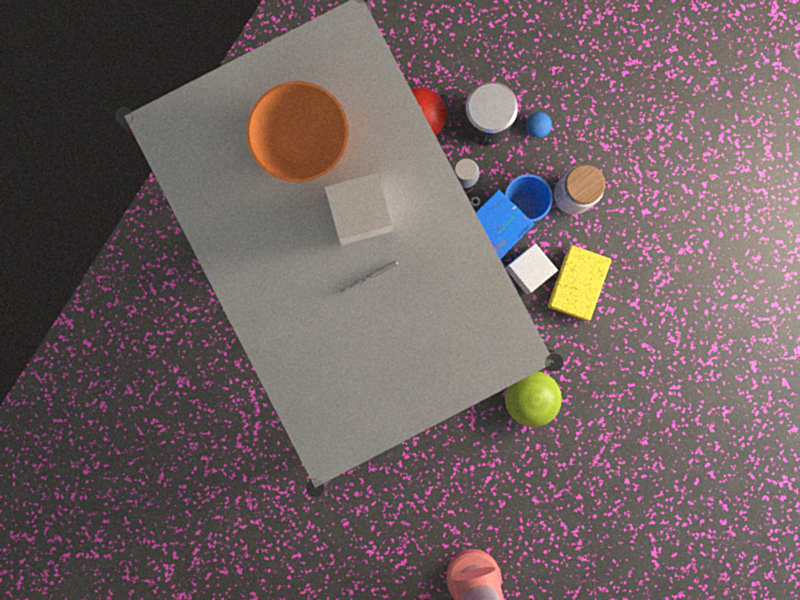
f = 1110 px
- Camera-to-surface at (786, 569) range, in feet? Reply in plain English.
- From the lens, the surface at (786, 569) is about 5.5 feet away.
- How far does the camera sit from the sponge at (579, 283), in feet? Reply in plain English.
- From the lens, the sponge at (579, 283) is about 5.4 feet away.
- What depth would a depth sensor at the camera report for the block at (531, 269), in feet? Reply in plain English.
- The block at (531, 269) has a depth from the camera of 5.4 feet.
- Say the depth of the bottle at (466, 173). I need it in feet. Reply in plain English.
- The estimated depth of the bottle at (466, 173) from the camera is 5.2 feet.
- Q: distance between the surface at (716, 425) and the sponge at (579, 283), in feet? Reply in plain English.
- The estimated distance from the sponge at (579, 283) to the surface at (716, 425) is 1.0 feet.
- I'd like the distance from the camera to the surface at (574, 280). I need it in feet. Reply in plain English.
- The surface at (574, 280) has a depth from the camera of 5.4 feet.
- What depth would a depth sensor at the camera report for the surface at (777, 391), in feet? Reply in plain English.
- The scene depth at the surface at (777, 391) is 5.5 feet.
- How far from the camera would you say the surface at (546, 201) is, in feet? Reply in plain English.
- Along the camera's viewing axis, the surface at (546, 201) is 5.4 feet out.
